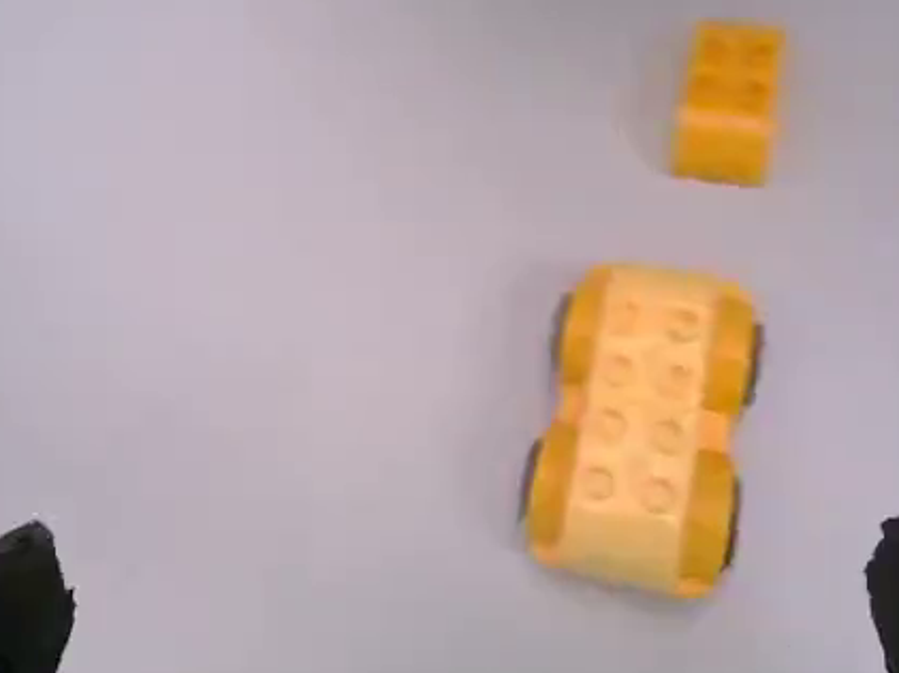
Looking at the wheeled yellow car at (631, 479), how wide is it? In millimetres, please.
approximately 50 millimetres
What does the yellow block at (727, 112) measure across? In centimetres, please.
approximately 3 centimetres
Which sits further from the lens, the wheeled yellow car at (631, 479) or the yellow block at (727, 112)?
the yellow block
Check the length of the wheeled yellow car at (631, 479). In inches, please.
approximately 3 inches
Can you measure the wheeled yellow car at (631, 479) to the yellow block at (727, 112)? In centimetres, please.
approximately 13 centimetres
